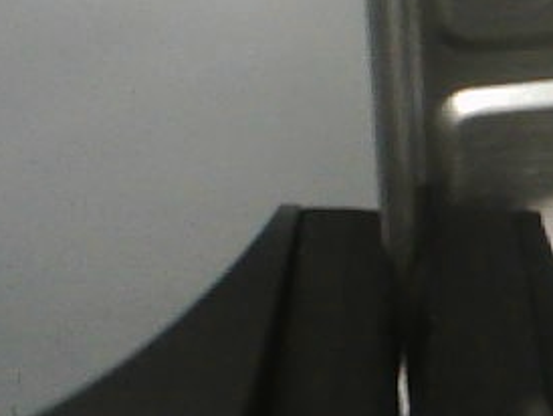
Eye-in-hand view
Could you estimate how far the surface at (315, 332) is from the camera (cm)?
~10 cm.
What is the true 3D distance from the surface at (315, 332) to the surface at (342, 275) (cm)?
~1 cm.
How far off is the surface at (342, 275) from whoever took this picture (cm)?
~10 cm.
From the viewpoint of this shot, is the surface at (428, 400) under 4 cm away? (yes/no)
No.
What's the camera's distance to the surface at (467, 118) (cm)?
~12 cm.
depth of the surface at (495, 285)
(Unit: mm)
~97 mm.
